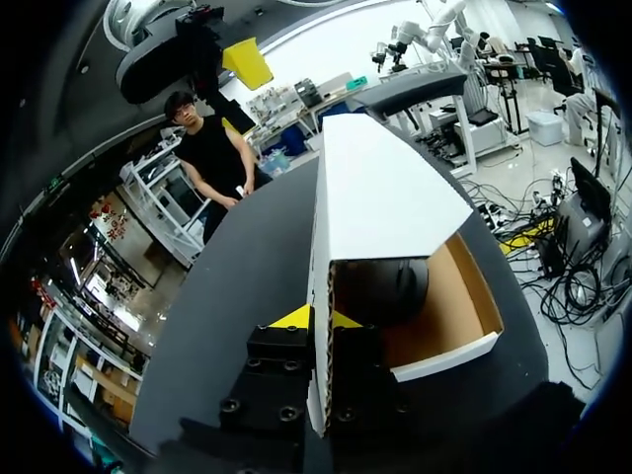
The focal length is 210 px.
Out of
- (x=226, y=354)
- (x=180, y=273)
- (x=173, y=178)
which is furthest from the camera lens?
(x=180, y=273)

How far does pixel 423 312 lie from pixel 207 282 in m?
0.430

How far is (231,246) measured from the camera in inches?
18.89

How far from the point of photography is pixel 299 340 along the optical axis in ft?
0.249

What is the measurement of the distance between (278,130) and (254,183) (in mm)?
3454

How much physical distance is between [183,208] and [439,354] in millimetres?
3397

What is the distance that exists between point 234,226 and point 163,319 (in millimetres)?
2842

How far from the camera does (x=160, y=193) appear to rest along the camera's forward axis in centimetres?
238.9

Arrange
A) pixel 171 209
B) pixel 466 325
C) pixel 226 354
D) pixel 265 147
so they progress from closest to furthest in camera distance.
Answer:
pixel 466 325, pixel 226 354, pixel 171 209, pixel 265 147

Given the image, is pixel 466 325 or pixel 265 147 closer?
pixel 466 325

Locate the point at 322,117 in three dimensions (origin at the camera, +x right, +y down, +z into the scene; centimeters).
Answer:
(9.6, -241.2, 390.6)

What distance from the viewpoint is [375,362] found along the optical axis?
6.4 cm

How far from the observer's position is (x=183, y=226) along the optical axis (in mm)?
2660

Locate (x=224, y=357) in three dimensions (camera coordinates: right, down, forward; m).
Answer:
(-0.125, 0.169, 0.223)

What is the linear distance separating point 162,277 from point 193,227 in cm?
207.8

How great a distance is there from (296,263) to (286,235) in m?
0.088

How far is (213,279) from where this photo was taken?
0.404 m

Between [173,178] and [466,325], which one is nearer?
[466,325]

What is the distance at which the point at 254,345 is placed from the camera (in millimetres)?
71

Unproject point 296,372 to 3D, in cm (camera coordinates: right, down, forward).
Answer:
(-0.8, 5.1, 6.3)

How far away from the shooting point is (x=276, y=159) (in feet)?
12.342

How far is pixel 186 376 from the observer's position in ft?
0.736

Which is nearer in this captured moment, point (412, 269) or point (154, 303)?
point (412, 269)
